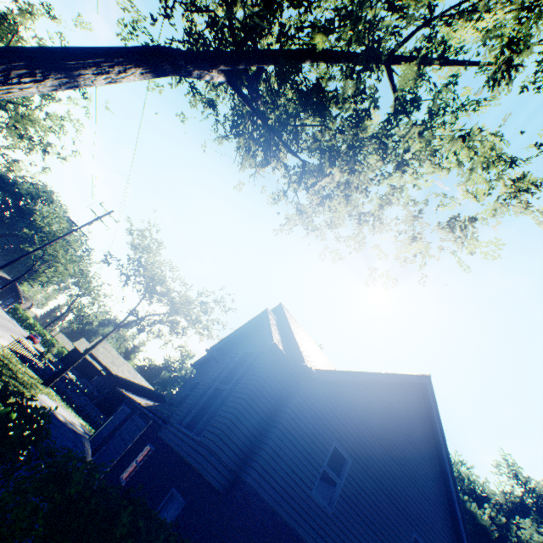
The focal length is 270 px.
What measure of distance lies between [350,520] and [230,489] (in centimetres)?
430

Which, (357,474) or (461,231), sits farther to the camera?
(461,231)

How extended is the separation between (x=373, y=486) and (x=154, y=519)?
27.3 ft

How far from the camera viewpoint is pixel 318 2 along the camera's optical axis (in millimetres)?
8570

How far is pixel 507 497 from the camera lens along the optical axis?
3384 cm

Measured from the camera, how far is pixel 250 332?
12133 millimetres

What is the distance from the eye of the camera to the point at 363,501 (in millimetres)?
8922

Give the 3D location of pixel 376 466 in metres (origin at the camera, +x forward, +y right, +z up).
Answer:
(9.62, 3.71, -6.90)

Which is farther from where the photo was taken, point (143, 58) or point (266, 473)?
point (266, 473)

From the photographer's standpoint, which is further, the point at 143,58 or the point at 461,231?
the point at 461,231

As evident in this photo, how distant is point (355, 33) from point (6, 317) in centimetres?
7846

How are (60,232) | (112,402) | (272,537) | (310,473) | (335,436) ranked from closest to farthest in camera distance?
(272,537)
(310,473)
(335,436)
(112,402)
(60,232)

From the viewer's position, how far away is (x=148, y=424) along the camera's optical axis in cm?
1461

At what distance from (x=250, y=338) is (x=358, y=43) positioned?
10.2m

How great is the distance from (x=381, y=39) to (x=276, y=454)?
10529mm

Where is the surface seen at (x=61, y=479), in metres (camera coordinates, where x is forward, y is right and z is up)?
(2.94, -2.28, -2.26)

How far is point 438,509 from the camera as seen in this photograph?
10.9m

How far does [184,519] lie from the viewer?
732cm

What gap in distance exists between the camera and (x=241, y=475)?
23.9ft

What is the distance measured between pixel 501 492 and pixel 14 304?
11601 cm

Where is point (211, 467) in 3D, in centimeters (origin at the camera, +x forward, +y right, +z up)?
(712, -157, -513)

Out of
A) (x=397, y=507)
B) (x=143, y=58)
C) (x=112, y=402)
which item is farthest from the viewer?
(x=112, y=402)

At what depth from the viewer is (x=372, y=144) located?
269 inches
